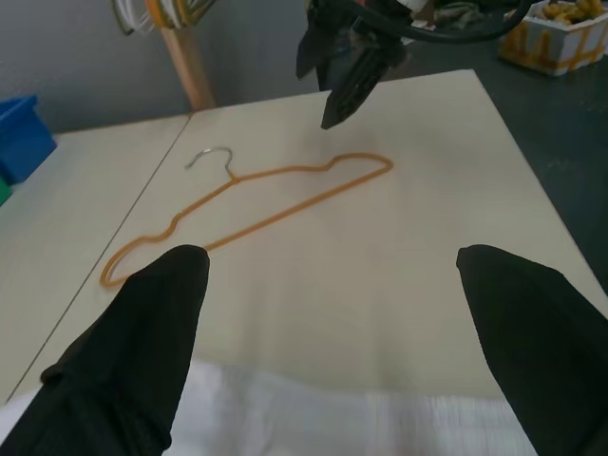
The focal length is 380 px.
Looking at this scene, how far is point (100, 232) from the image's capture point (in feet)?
1.23

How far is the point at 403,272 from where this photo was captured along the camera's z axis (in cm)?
26.3

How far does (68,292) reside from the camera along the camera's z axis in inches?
12.56

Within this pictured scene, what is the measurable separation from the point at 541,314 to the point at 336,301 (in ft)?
0.62

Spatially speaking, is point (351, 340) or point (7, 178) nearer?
point (351, 340)

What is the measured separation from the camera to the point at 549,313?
2.68 inches

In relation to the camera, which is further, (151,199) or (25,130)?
(25,130)

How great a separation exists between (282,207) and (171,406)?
27.7cm

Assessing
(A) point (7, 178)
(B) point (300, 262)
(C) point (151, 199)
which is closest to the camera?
(B) point (300, 262)

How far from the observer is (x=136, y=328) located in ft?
0.21

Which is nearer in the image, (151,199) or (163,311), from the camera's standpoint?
(163,311)

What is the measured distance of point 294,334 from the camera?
24.2cm

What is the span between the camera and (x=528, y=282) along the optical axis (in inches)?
2.90

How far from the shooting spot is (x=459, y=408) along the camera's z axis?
0.620ft

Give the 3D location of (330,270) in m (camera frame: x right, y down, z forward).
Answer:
(0.018, 0.029, 0.277)

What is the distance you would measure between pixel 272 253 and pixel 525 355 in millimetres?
240

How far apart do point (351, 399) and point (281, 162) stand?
26.3cm

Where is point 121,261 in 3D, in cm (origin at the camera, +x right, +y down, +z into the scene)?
(-16.5, 2.8, 33.4)

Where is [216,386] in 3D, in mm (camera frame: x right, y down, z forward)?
(-46, 80, 192)

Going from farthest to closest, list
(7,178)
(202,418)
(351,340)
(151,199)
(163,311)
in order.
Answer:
(7,178)
(151,199)
(351,340)
(202,418)
(163,311)

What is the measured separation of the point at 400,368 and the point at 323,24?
0.884 ft

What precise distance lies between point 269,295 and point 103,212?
241 mm

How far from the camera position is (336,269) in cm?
27.7
